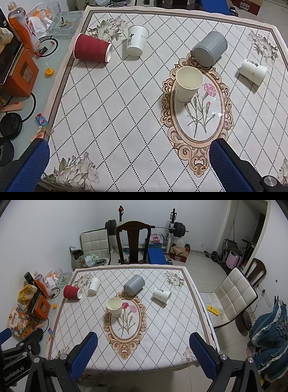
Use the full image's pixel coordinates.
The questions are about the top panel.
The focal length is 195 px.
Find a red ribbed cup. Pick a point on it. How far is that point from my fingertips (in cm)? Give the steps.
Where the fingertips would meet: pixel (127, 132), depth ≈ 13.1 cm
Red ribbed cup: pixel (92, 52), depth ≈ 59.6 cm
Forward = object depth - fingertip depth = 59.6 - 13.1 = 46.5 cm
Right of the fingertips ≈ -11.1 cm
Down from the fingertips ≈ -12.5 cm
Distance = sqrt(forward^2 + right^2 + down^2) = sqrt(46.5^2 + (-11.1)^2 + (-12.5)^2) = 49.4 cm
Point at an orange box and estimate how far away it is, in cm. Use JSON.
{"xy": [15, 73], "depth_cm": 50.1}
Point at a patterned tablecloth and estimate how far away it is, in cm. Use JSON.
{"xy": [113, 121], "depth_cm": 52.1}
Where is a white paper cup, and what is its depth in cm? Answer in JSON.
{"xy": [137, 41], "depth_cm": 61.5}
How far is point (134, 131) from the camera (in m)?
0.50
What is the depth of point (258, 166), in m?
0.41
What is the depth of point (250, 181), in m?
0.07
